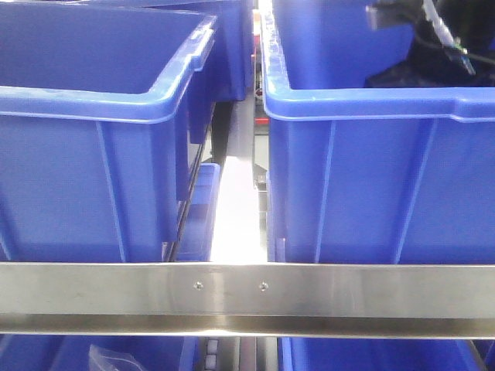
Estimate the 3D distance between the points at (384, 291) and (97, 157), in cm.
26.2
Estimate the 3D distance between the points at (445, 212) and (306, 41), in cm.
45.6
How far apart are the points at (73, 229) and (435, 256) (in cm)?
31.1
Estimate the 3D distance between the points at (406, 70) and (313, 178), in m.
0.19
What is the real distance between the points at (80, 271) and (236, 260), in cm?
13.5
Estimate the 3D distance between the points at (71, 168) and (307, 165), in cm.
17.9
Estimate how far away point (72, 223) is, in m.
0.32
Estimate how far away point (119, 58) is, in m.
0.57
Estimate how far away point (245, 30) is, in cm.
59.9
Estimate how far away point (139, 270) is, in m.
0.33
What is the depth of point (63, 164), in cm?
28.9
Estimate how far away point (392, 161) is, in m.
0.28
